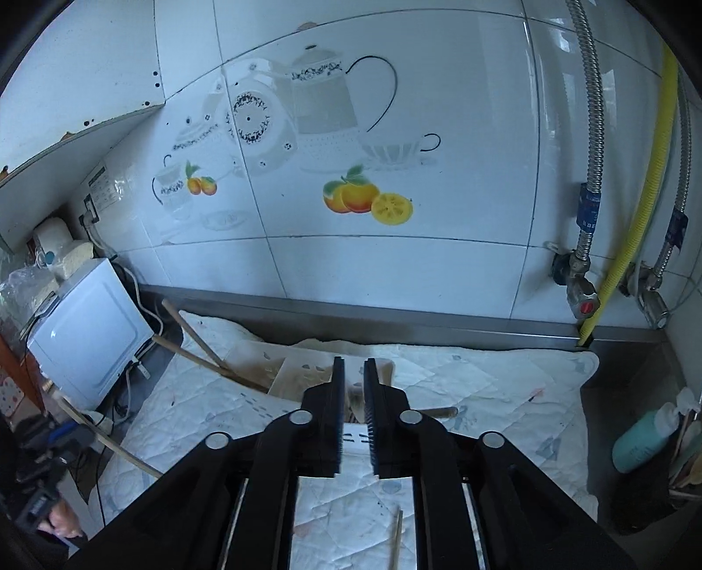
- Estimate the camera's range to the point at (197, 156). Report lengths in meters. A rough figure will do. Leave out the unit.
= 0.30
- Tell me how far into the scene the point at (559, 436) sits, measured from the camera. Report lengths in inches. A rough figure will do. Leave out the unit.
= 10
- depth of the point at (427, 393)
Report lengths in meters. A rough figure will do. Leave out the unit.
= 0.37
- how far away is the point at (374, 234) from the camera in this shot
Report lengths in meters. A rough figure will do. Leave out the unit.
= 0.31
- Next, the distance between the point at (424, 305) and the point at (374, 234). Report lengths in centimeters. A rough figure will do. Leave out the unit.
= 12
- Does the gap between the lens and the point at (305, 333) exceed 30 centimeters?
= Yes.
